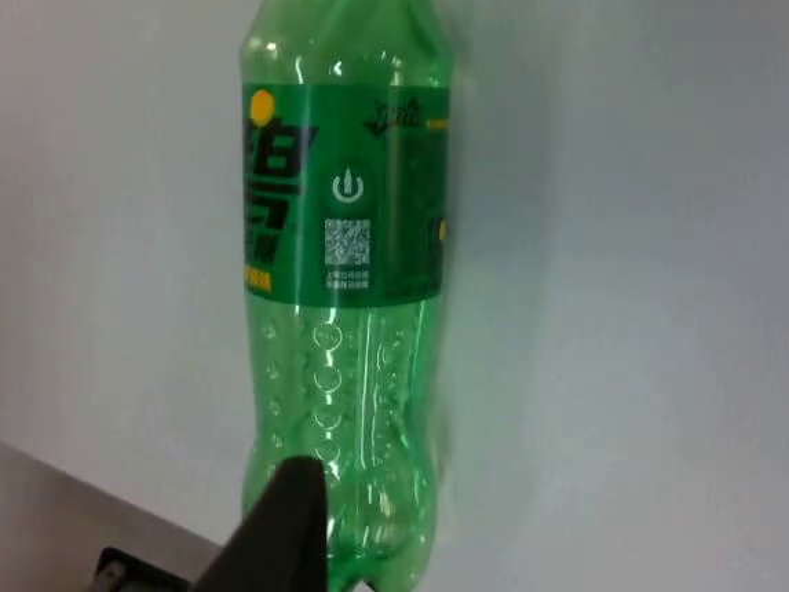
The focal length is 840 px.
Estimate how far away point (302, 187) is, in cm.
22.0
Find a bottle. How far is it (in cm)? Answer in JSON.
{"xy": [346, 55], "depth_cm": 21.5}
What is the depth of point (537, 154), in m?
0.258
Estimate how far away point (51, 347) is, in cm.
31.3
